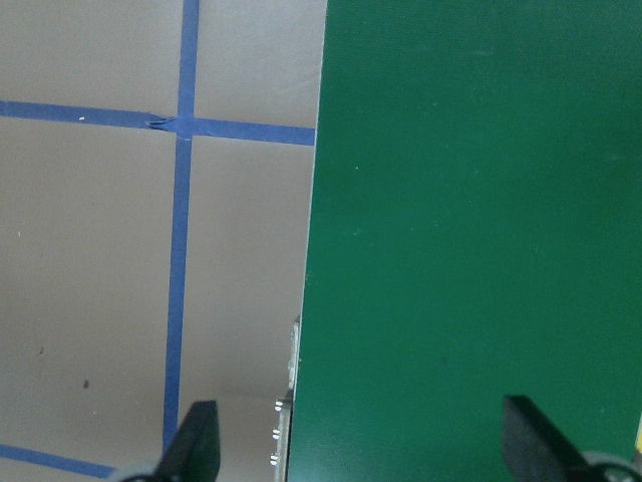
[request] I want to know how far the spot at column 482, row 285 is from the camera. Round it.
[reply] 0.20 m
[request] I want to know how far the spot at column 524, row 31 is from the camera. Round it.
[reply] 0.19 m
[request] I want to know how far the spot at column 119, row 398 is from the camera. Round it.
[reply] 0.31 m
